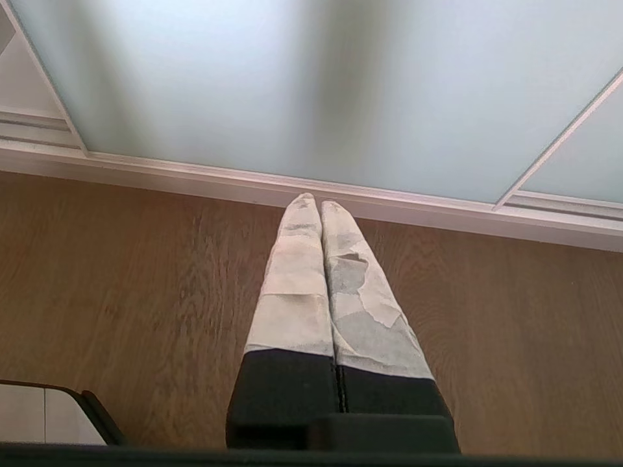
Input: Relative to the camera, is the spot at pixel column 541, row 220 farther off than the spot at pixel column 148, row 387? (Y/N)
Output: Y
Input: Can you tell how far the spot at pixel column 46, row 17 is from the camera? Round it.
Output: 54 centimeters
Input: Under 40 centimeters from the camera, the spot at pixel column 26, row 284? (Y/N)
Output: N
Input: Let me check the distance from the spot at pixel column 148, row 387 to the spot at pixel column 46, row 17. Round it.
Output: 58 centimeters
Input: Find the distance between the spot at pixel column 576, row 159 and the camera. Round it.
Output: 73 centimeters
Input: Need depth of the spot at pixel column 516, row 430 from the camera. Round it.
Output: 75 centimeters
